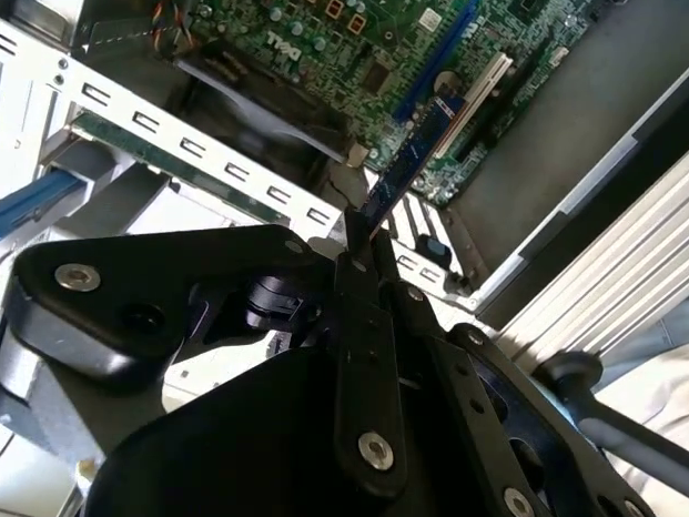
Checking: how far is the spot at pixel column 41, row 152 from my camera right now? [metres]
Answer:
It's roughly 0.25 metres from the lens.
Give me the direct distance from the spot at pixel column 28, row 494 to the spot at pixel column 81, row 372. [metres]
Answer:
Roughly 2.21 metres.
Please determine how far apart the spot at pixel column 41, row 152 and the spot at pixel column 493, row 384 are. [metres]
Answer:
0.27 metres or so.
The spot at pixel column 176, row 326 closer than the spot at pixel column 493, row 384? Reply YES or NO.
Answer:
YES.
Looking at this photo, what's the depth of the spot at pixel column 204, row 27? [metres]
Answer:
I'd estimate 0.31 metres.
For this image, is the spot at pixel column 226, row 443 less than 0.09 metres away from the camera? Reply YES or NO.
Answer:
YES.
